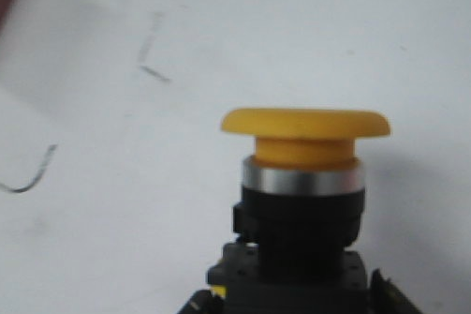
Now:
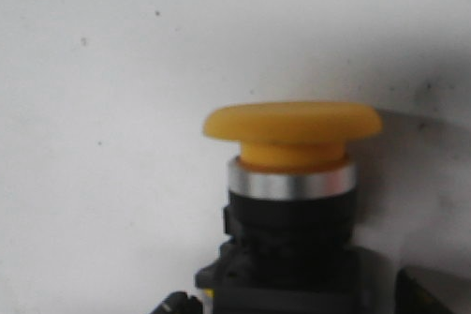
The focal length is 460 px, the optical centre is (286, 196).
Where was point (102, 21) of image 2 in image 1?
[361, 38]
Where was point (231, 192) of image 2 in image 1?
moved
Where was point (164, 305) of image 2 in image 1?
on the gripper
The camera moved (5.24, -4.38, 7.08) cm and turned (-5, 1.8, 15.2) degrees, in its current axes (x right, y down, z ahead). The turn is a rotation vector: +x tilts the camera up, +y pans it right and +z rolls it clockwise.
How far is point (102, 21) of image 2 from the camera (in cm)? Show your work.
Match in image 1: (361, 38)
Lens distortion: small
With the camera's turn undone = (361, 38) rotated by (5, -1.8, -15.2) degrees = (298, -20)
Parallax in x = 298 − 102 = 196 px
Pixels from centre = 298 − 286 = 12 px
Depth = (focal length × move right − pixels from centre × move ahead) / parallax = (460 × 5.24 − 12 × 7.08) / 196 = (2410.4 − 84.96) / 196 = 2325.44 / 196 = 11.9 cm
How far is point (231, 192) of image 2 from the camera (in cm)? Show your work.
Match in image 1: it moved, so can't triangulate
Depth by eye ≈ 9.9 cm
